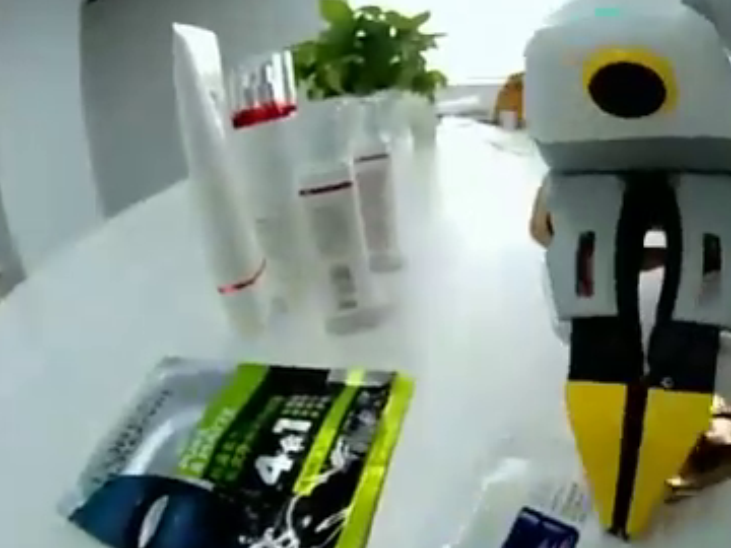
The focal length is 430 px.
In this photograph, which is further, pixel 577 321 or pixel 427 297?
pixel 427 297

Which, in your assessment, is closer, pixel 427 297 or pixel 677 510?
pixel 677 510

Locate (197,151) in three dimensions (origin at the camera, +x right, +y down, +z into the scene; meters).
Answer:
(-0.094, -0.069, 0.218)

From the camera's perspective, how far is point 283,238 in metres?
0.308

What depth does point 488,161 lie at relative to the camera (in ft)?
2.166

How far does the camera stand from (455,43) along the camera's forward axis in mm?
2148

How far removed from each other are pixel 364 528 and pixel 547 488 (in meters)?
0.065

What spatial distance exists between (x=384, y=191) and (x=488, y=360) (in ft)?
0.465

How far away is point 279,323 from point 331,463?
126mm

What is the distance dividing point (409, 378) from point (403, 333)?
0.040 metres

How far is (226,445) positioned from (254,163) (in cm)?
18.3

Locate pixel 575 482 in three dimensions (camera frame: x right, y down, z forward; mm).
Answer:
(71, 71, 123)

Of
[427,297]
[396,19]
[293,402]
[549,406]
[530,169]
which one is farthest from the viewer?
[396,19]

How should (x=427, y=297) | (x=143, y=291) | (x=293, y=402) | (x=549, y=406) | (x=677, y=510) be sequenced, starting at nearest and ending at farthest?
(x=677, y=510) → (x=549, y=406) → (x=293, y=402) → (x=427, y=297) → (x=143, y=291)

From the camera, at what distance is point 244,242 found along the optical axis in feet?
0.821

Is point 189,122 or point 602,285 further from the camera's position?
point 189,122

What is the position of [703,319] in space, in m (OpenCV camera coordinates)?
(0.101, 0.009, 0.102)

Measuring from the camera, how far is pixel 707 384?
0.307 feet

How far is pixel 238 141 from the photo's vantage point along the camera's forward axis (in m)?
0.278

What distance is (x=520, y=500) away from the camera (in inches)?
4.83

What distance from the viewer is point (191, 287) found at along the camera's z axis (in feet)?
1.203

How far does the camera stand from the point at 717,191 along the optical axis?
0.109m

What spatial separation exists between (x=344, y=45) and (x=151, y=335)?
78.1 cm
